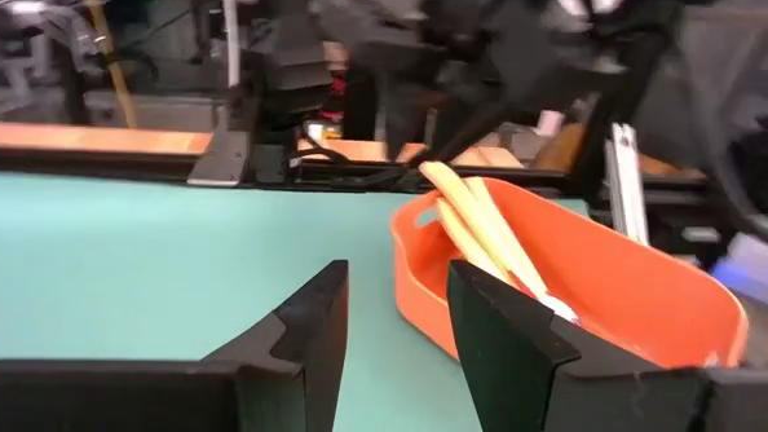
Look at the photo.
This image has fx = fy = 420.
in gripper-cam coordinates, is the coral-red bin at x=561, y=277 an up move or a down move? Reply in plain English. To point right at the coral-red bin at x=561, y=277, the image-frame shift for the gripper is down.
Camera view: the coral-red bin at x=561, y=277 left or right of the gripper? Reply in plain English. Relative to the gripper, the coral-red bin at x=561, y=277 is on the right.
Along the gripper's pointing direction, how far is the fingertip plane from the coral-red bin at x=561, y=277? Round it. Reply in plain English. The forward offset of the coral-red bin at x=561, y=277 from the gripper's fingertips along the tool axis is 21 cm.
